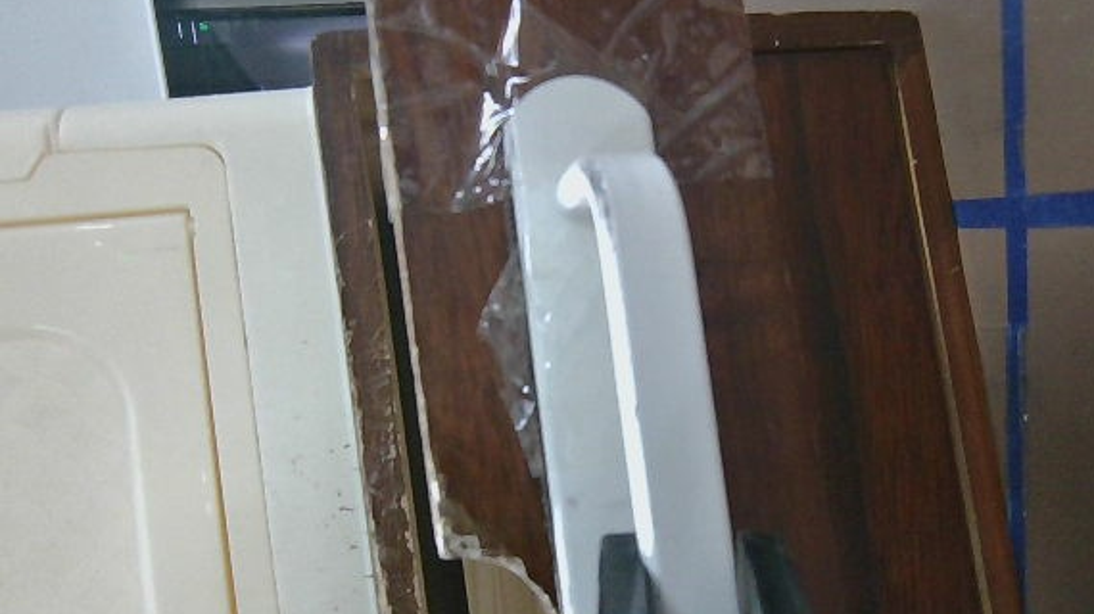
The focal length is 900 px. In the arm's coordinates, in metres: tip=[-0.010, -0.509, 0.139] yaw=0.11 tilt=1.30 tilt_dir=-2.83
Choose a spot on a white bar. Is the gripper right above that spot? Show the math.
White bar: pixel (643, 432)
Where the gripper would land: (694, 569)
Offset right in the picture ≈ 0.009 m (measured in the arm's xy plane; from this camera angle, the point appears left of the landing spot)
Offset up in the picture ≈ 0.034 m
Picture right, in the arm's axes = (cos(yaw), sin(yaw)) = (cos(0.11), sin(0.11)) = (0.994, 0.110)
Picture up, in the arm's axes = (-sin(yaw), cos(yaw)) = (-0.110, 0.994)
Move = offset right × picture right + offset up × picture up = 0.009 × (0.994, 0.110) + 0.034 × (-0.110, 0.994) = (0.005, 0.035) m
New position = tip + move = (-0.010, -0.509) + (0.005, 0.035) = (-0.005, -0.474) m
Distance to move = √(0.005² + 0.035²) = 0.035 m
Lined up (within 0.02 m)? 0.035 ≥ 0.02, so no
